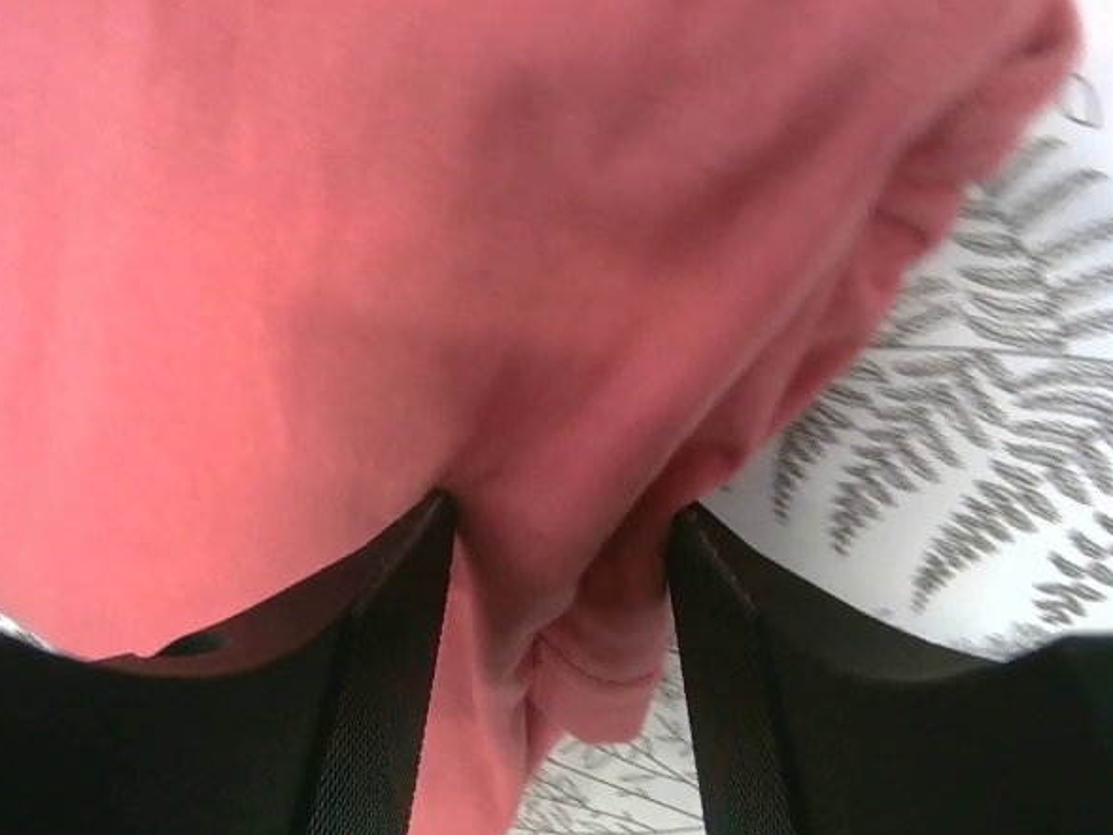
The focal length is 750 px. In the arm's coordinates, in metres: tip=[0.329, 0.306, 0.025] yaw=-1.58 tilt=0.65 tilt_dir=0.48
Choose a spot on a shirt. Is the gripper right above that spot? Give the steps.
Shirt: pixel (564, 577)
Going straight down, the gripper lands at: (556, 510)
Offset right in the picture ≈ 0.008 m
Offset up in the picture ≈ -0.005 m
Picture right, in the arm's axes = (cos(yaw), sin(yaw)) = (cos(-1.58), sin(-1.58)) = (-0.009, -1.000)
Picture up, in the arm's axes = (-sin(yaw), cos(yaw)) = (1.000, -0.009)
Move = offset right * picture right + offset up * picture up = 0.008 * (-0.009, -1.000) + (-0.005) * (1.000, -0.009) = (-0.005, -0.008) m
New position = tip + move = (0.329, 0.306) + (-0.005, -0.008) = (0.324, 0.298) m
Length of the move = sqrt((-0.005)^2 + (-0.008)^2) = 0.009 m
Lined up (within 0.02 m)? 0.009 < 0.02, so yes
